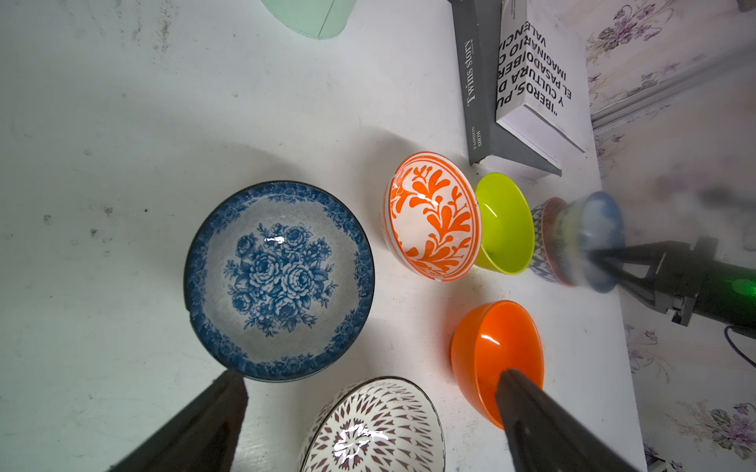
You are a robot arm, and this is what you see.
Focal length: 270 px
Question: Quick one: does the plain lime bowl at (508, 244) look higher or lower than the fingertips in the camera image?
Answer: Higher

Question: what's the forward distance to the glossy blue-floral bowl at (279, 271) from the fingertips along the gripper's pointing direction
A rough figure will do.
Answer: 0.11 metres

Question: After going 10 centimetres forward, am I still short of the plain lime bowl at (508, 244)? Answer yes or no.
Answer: Yes

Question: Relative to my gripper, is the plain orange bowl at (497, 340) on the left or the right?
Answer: Right

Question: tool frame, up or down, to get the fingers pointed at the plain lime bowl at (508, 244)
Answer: Down

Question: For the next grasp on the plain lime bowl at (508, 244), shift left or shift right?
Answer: Right

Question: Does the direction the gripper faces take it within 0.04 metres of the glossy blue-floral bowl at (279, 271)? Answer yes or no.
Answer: No

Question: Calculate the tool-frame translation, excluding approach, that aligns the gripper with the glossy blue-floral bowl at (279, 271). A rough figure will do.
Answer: Left: 0.08 metres / down: 0.03 metres

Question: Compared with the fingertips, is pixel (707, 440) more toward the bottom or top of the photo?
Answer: Bottom

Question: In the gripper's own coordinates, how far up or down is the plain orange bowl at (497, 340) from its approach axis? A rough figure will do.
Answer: Down: 0.15 metres

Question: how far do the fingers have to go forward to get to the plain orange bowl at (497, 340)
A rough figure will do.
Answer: 0.16 metres

